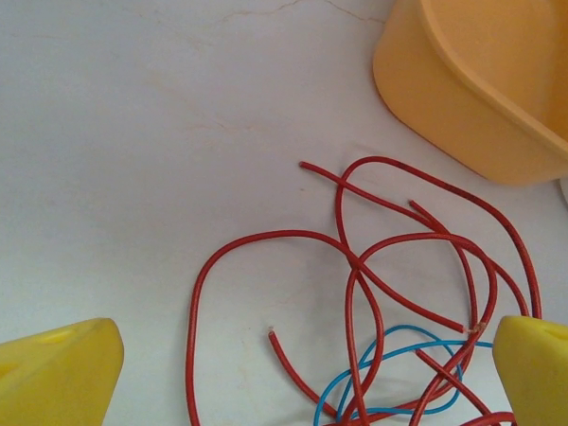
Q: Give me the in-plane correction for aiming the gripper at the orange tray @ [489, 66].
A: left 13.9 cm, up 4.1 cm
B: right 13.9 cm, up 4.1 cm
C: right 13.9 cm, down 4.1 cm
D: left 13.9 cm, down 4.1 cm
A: B
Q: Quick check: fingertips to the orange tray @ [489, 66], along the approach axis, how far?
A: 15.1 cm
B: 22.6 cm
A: B
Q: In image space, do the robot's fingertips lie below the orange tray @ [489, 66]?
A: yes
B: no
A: A
